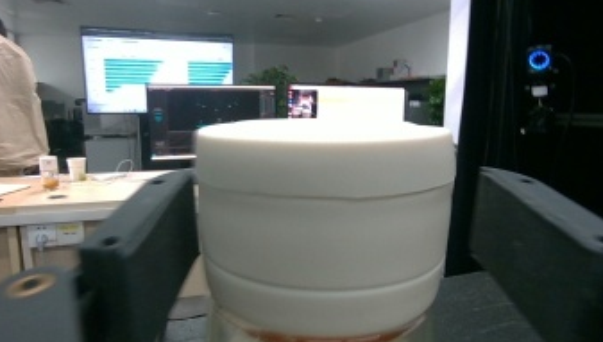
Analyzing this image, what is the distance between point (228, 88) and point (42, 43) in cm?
327.2

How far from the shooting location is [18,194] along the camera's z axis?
1368 millimetres

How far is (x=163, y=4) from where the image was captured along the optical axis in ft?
12.67

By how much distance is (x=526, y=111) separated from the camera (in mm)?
1142

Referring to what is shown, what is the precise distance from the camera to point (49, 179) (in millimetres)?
1457

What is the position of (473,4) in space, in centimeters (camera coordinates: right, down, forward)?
(52.1, -50.5, 116.0)

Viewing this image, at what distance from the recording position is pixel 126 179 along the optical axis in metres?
1.61

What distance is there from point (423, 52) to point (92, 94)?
337.7cm

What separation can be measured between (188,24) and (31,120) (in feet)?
9.91

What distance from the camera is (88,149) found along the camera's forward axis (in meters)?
3.81

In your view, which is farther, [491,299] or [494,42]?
[494,42]

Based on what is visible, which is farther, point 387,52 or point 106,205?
point 387,52

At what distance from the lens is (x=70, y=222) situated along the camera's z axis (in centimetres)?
126.2

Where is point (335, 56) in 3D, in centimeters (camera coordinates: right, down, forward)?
(47.6, -159.4, 538.9)

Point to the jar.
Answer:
(326,208)

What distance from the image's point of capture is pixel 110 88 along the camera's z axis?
3.19m

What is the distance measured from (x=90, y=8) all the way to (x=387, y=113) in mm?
3464

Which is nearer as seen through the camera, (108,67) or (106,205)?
(106,205)
